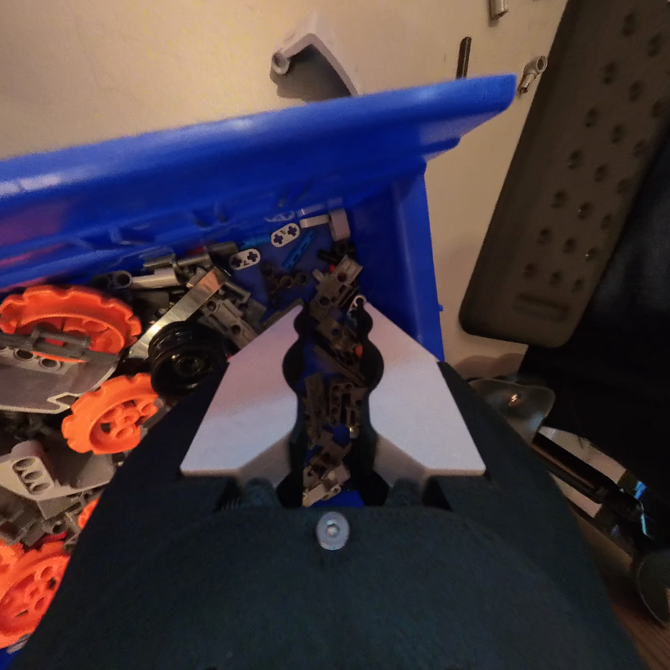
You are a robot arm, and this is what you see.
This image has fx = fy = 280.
distance camera the spot at (x=457, y=431)
Report lengths in cm.
7.1 cm
If I'm looking through this camera, how far away is the spot at (x=0, y=29)? Report lengths in cm.
9.7 cm
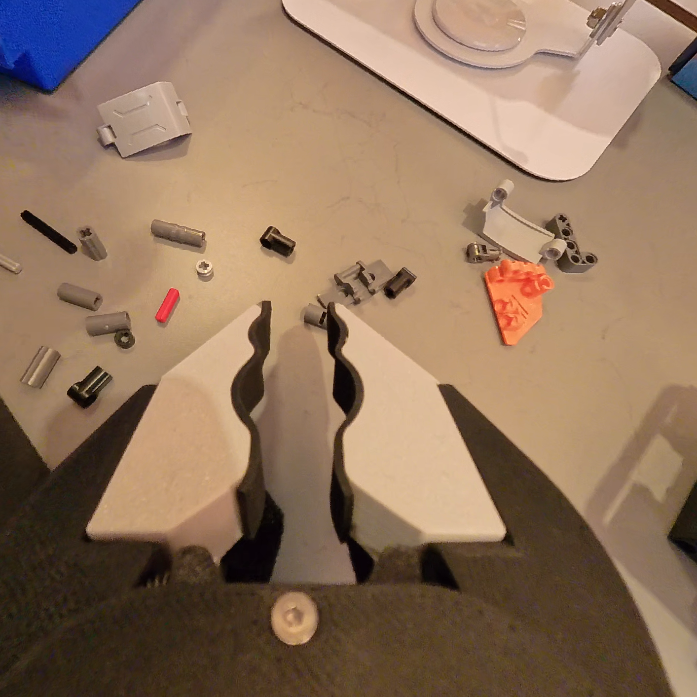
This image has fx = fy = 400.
distance camera the spot at (x=85, y=421)
Report lengths in cm.
14.4 cm
If I'm looking through this camera, how far away is the spot at (x=408, y=532)? Report lengths in cm.
6.6 cm
